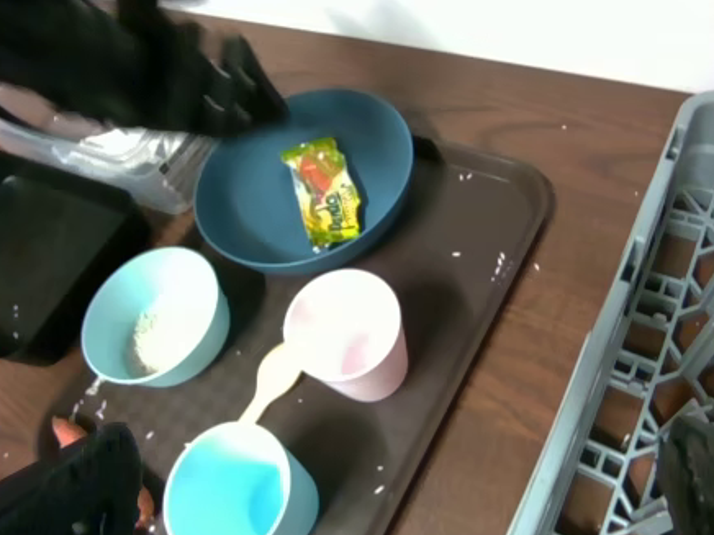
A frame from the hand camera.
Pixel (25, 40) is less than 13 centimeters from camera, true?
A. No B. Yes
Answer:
A.
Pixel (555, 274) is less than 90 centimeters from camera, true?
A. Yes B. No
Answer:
A.
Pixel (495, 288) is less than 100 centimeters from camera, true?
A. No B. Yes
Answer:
B.
